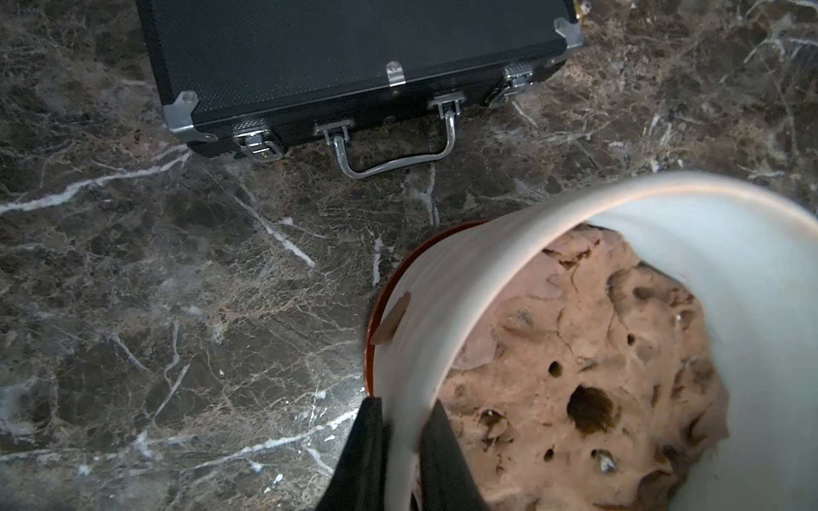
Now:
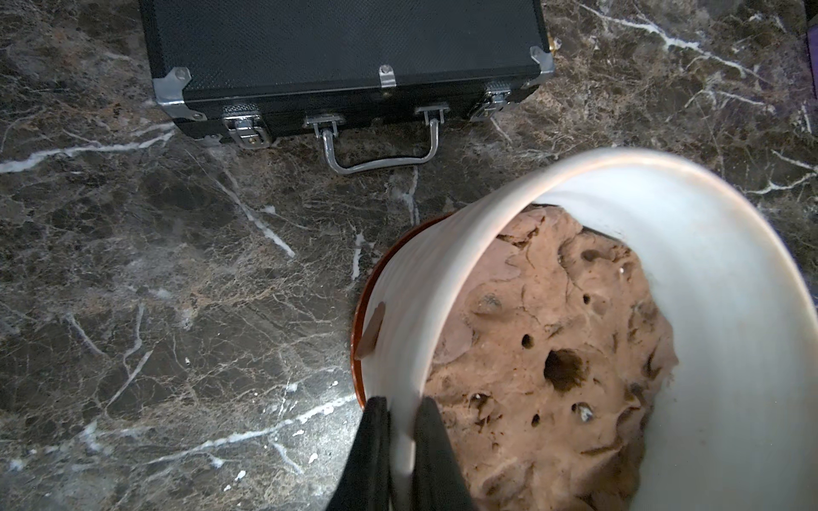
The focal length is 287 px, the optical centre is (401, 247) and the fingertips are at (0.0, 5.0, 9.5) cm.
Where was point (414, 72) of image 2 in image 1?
[424, 64]
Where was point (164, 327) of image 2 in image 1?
[197, 342]
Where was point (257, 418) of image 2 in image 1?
[289, 425]
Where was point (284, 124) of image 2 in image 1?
[294, 134]
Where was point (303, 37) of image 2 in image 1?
[305, 43]
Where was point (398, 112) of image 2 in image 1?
[410, 108]
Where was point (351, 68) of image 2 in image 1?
[357, 69]
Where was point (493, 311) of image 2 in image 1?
[524, 328]
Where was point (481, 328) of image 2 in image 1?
[507, 343]
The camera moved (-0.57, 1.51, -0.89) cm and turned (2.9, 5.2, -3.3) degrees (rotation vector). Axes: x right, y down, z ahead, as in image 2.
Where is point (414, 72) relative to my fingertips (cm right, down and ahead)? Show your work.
In image 1: (424, 64)
Lens distortion: small
With the camera's turn undone = (424, 64) rotated by (-2.9, -5.2, 3.3) degrees = (407, 85)
Parallax in y = 85 − 72 = 13 px
Pixels from centre = 85 − 247 = -162 px
Depth = (focal length × move down − pixels from centre × move ahead) / parallax = (287 × 1.51 − (-162) × (-0.89)) / 13 = (433.37 − 144.18) / 13 = 289.19 / 13 = 22.2 cm
Right of the camera ≈ 1.0 cm
Down from the camera ≈ -12.7 cm
Offset = (right, down, depth) − fingertips = (1.0, -12.7, 22.2) − (0.0, 5.0, 9.5) = (1.0, -17.7, 12.7) cm
Would closing now pinch that exact spot? no
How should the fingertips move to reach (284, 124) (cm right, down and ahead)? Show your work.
In image 1: (294, 134)
Lens distortion: small, but non-square pixels can throw off triangulation
Depth ≈ 23.0 cm
Right of the camera ≈ -9.4 cm
Down from the camera ≈ -9.2 cm
Offset = (right, down, depth) − fingertips = (-9.4, -9.2, 23.0) − (0.0, 5.0, 9.5) = (-9.4, -14.2, 13.5) cm
Would closing now pinch that exact spot? no
